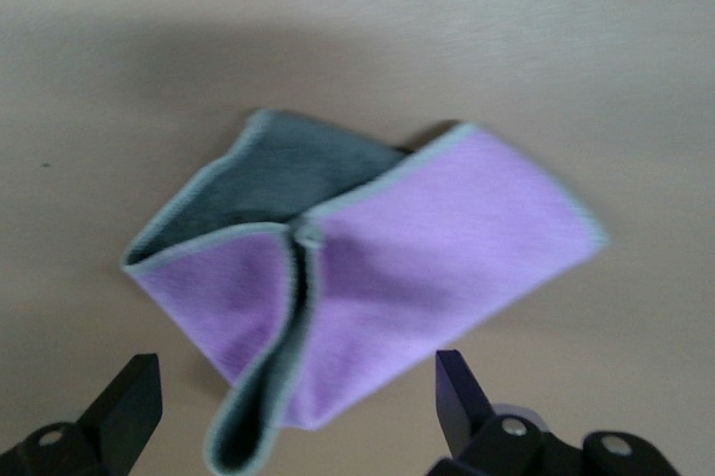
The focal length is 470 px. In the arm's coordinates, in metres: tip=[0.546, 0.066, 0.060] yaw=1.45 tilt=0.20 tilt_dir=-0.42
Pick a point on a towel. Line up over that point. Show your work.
Towel: at (323, 257)
Where the gripper would land: (310, 296)
Gap right in the picture ≈ 0.005 m
Gap up in the picture ≈ 0.016 m
Picture right, in the arm's axes = (cos(yaw), sin(yaw)) = (cos(1.45), sin(1.45)) = (0.121, 0.993)
Picture up, in the arm's axes = (-sin(yaw), cos(yaw)) = (-0.993, 0.121)
Move = gap right * picture right + gap up * picture up = 0.005 * (0.121, 0.993) + 0.016 * (-0.993, 0.121) = (-0.015, 0.007) m
Goal = tip + move = (0.546, 0.066) + (-0.015, 0.007) = (0.531, 0.073) m
Length of the move = sqrt((-0.015)^2 + 0.007^2) = 0.017 m
Already lined up (within 0.02 m)? 0.017 < 0.02, so yes
